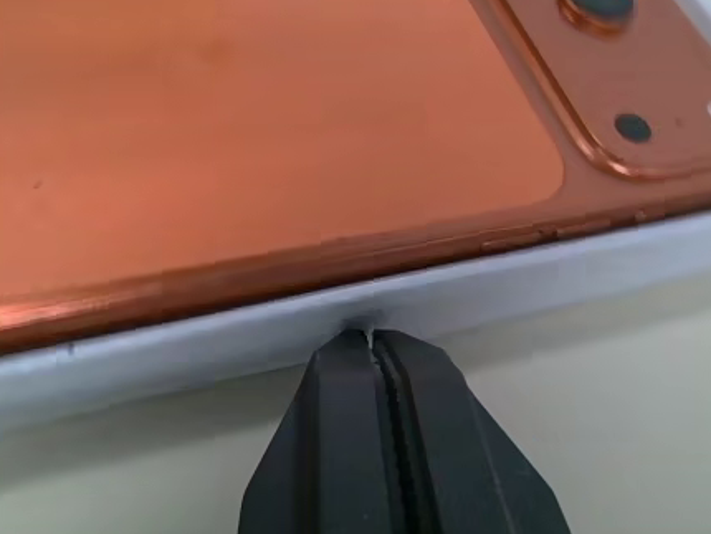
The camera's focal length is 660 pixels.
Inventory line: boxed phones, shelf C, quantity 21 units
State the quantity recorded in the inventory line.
The recorded quantity is 21 units.

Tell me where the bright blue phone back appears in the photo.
The phone back in the photo is copper-orange rather than blue, and it fills the upper part of the view.

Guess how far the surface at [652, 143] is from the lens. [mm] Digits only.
112

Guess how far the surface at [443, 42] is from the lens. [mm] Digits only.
121

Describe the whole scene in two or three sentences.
A white-sided box with a copper-orange phone pictured on its top lies across a plain, pale surface. A black gripper reaches in from the bottom of the photo, with its tips at the near side of the box.

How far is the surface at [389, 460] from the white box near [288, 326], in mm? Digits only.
28

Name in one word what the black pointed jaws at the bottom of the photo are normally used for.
Gripping

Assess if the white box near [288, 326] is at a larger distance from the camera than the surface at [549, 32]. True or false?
false

